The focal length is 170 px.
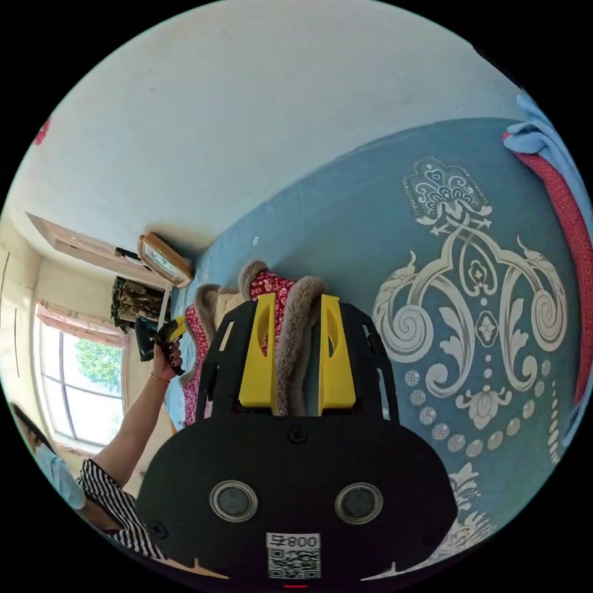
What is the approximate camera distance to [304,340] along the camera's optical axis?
0.190m

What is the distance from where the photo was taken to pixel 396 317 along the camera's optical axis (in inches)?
5.92

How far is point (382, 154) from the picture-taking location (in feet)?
0.629

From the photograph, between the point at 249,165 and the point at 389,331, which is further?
the point at 249,165

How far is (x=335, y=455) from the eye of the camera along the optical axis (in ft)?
0.127

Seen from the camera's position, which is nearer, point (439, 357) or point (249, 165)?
point (439, 357)

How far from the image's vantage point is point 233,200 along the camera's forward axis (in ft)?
1.283

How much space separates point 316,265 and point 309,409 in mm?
185

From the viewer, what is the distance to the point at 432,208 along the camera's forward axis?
13.9 cm

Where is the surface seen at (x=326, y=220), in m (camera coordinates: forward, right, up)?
(0.238, 0.041, 0.117)

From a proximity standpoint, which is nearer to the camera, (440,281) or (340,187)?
(440,281)

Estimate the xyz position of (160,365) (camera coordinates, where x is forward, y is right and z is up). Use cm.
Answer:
(33.8, -34.5, -16.2)

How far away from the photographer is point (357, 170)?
0.218 metres

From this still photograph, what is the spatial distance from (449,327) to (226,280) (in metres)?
0.445

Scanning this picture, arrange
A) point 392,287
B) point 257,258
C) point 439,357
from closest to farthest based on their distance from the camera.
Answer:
point 439,357 → point 392,287 → point 257,258

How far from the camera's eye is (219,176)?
0.315 metres

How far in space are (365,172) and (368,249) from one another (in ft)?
0.452

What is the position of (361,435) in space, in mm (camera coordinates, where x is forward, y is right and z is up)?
(43, 20, -42)

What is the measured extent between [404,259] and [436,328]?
75 mm

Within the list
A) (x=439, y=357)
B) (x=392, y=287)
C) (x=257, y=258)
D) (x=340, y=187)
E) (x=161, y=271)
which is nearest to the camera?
(x=439, y=357)

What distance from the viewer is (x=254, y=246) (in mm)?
358

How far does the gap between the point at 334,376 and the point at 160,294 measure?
2.068 meters

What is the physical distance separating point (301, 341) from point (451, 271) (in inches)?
6.57
